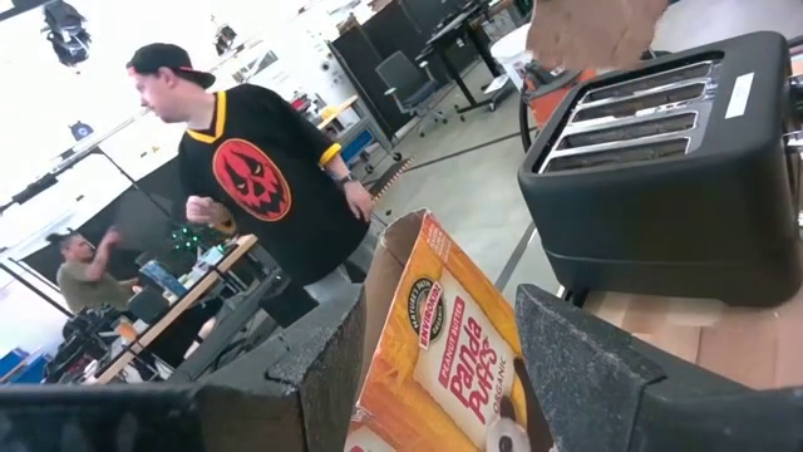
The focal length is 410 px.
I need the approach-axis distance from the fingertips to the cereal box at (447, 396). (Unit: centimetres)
9.1 cm or so.
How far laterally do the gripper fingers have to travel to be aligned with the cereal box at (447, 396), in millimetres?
My estimate is 14 mm right.
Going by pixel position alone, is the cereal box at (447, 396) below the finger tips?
Yes.
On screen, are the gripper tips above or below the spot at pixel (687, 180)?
In the photo, the gripper tips are below the spot at pixel (687, 180).
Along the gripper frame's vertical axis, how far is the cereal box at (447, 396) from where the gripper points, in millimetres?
You'd move 115 mm down.
